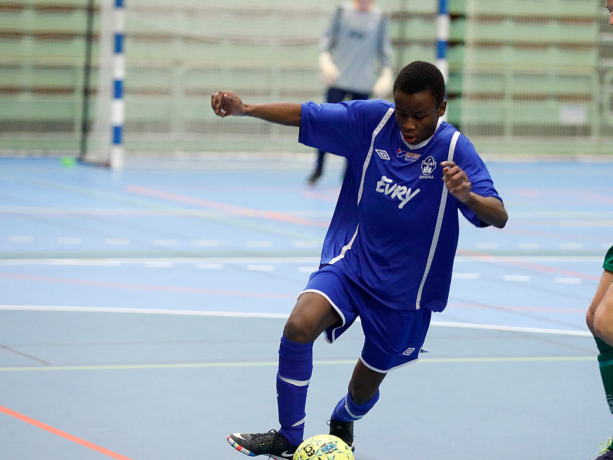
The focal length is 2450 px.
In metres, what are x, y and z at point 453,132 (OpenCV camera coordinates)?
(0.52, -0.35, 8.74)

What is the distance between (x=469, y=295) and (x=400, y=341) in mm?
7664

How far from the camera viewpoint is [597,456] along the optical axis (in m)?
8.61

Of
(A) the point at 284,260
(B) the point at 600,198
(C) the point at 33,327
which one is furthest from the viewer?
(B) the point at 600,198

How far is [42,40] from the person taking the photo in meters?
35.6

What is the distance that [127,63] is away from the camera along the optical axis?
116 feet

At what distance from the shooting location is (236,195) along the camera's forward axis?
27194 millimetres

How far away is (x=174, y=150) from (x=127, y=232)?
49.8 ft

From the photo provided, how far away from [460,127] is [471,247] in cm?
1793

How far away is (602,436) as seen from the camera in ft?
31.9

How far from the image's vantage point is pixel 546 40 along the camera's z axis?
3955 centimetres

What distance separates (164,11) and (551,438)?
85.0ft

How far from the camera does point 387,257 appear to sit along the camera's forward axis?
8715 mm

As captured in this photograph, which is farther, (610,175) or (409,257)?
(610,175)

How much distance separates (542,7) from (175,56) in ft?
22.5

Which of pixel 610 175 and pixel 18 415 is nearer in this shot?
pixel 18 415

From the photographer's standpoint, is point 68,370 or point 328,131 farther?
point 68,370

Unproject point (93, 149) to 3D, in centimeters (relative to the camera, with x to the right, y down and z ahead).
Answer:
(-306, -116, 3529)

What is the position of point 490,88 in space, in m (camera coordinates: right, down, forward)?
(2.93, -2.25, 38.92)

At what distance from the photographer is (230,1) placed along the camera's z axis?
35.8 m

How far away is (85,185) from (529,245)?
784 cm

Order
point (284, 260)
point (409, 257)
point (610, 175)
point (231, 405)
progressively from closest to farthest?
1. point (409, 257)
2. point (231, 405)
3. point (284, 260)
4. point (610, 175)

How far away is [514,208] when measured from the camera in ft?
85.4
